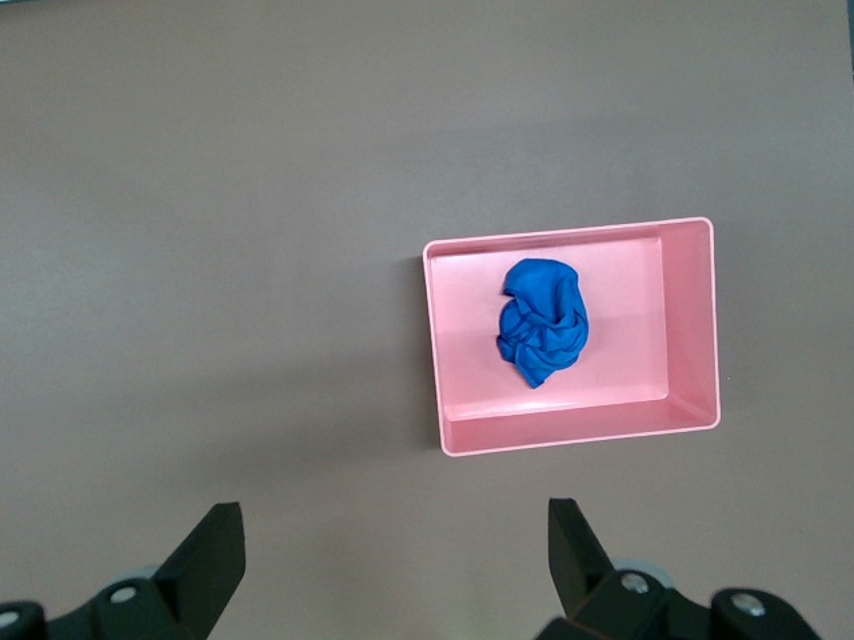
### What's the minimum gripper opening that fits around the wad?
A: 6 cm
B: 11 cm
B

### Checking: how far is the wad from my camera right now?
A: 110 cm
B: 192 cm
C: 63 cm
C

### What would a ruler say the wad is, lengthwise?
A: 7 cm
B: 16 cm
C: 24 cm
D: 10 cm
B

